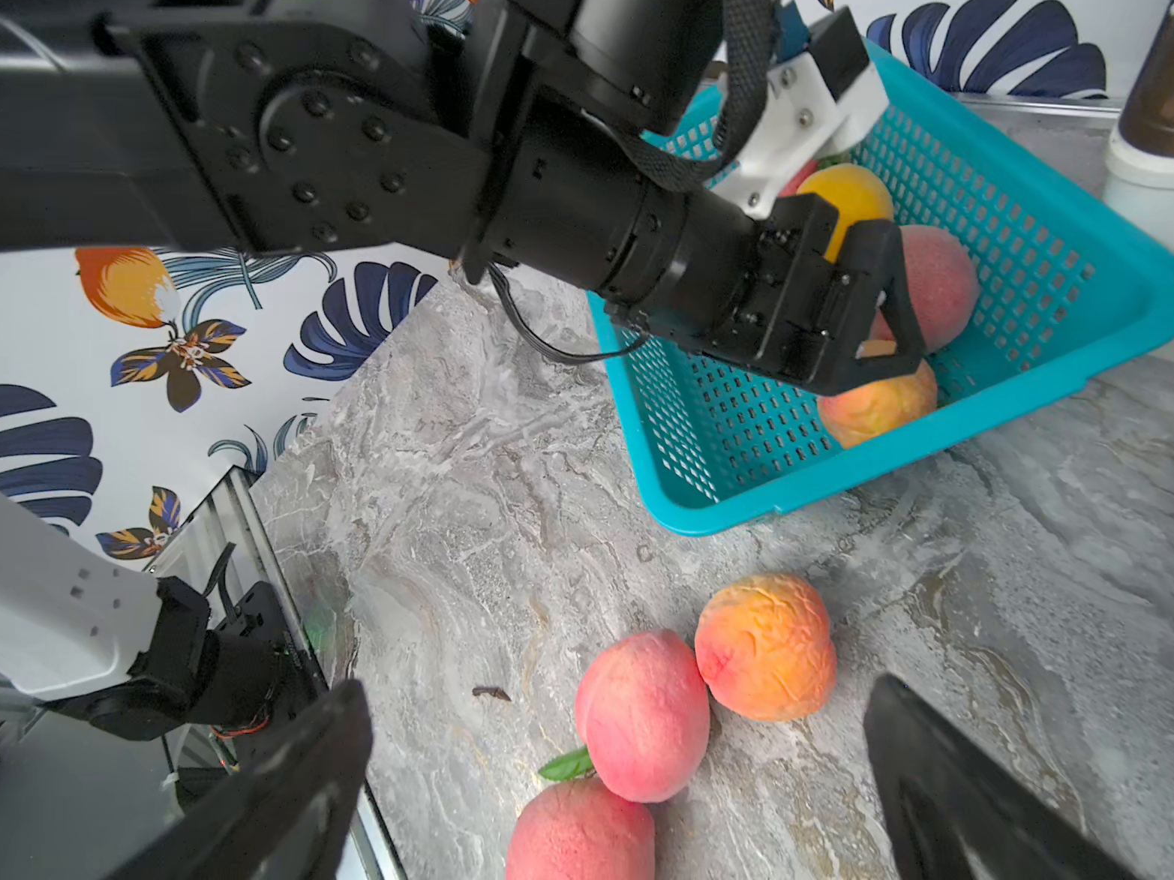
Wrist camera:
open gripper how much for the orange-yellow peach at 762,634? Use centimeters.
About 6.7 cm, judging by the image.
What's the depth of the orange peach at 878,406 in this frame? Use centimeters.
It's about 28.1 cm away.
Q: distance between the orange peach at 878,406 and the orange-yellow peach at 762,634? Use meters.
About 0.133 m, straight-line.
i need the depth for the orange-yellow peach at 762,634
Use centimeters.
About 25.0 cm.
